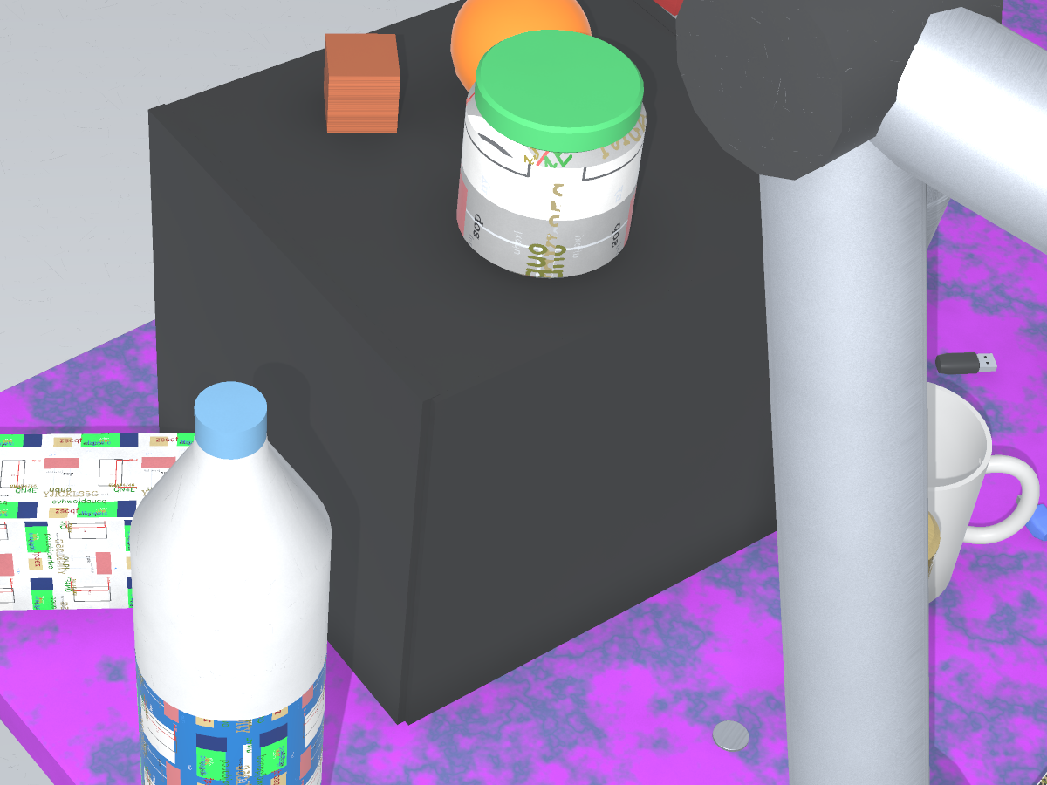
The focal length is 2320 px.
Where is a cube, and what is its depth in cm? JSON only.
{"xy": [361, 83], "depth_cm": 118.2}
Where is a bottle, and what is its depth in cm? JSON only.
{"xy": [230, 607], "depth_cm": 98.7}
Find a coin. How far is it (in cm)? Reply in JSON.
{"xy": [730, 736], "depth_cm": 125.1}
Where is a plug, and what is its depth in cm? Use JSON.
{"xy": [965, 363], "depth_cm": 146.6}
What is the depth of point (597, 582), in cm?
126.9
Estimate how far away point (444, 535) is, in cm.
114.5
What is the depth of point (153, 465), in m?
1.26
